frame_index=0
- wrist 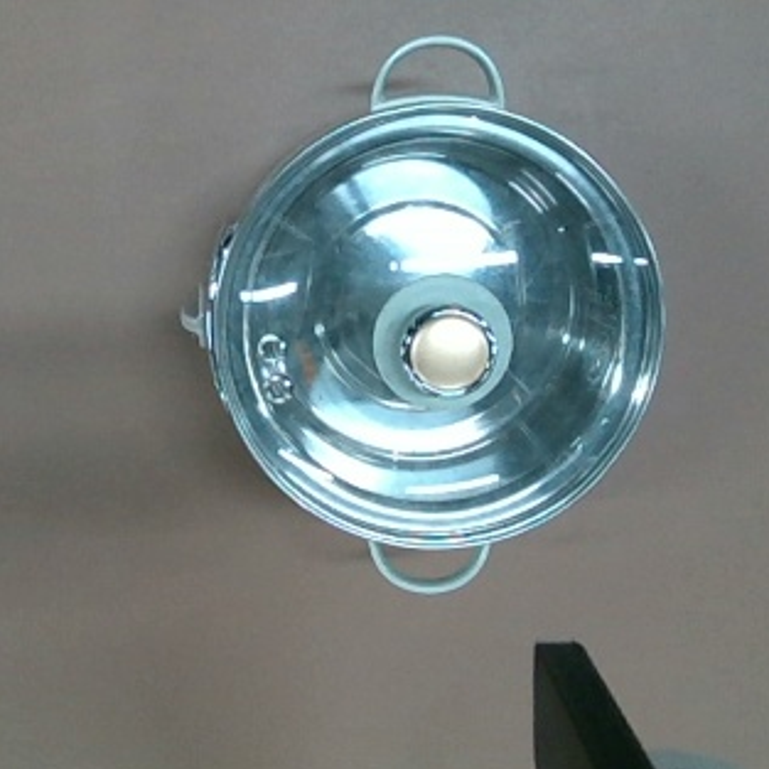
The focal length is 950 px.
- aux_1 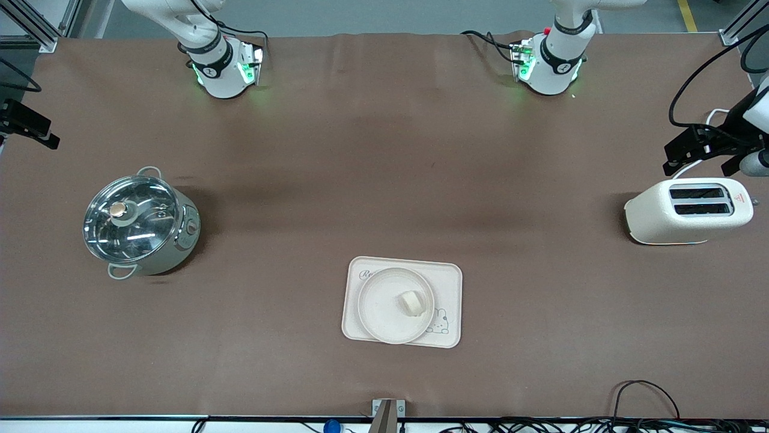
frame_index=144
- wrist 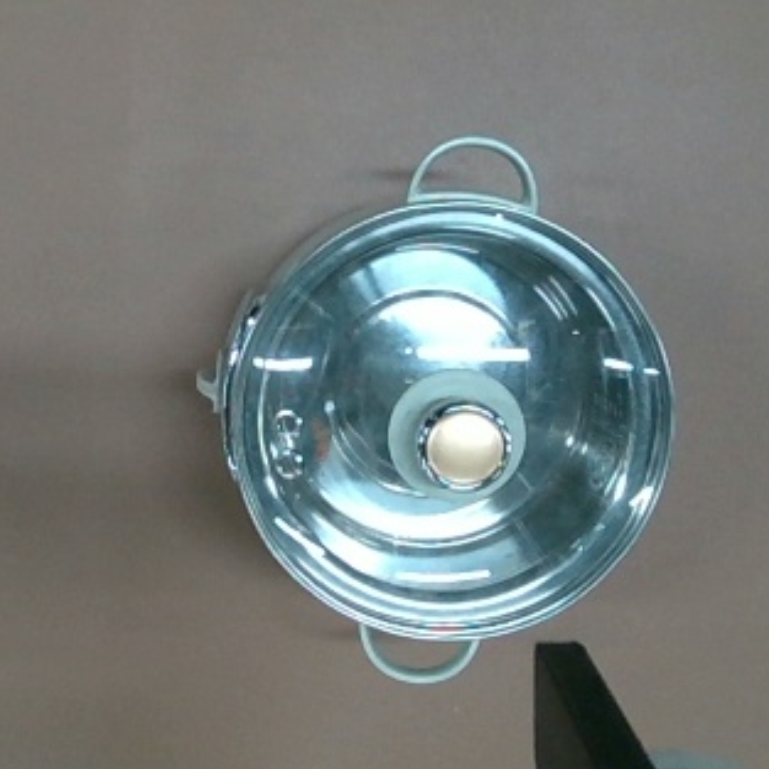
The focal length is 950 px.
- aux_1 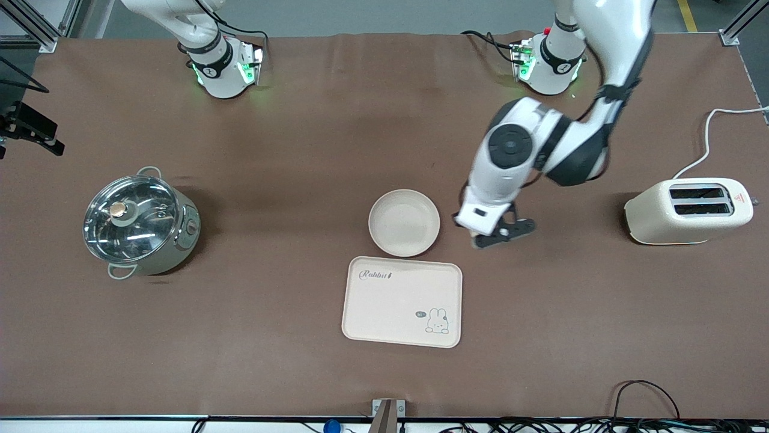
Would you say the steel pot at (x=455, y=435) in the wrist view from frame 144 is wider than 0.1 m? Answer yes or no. Yes
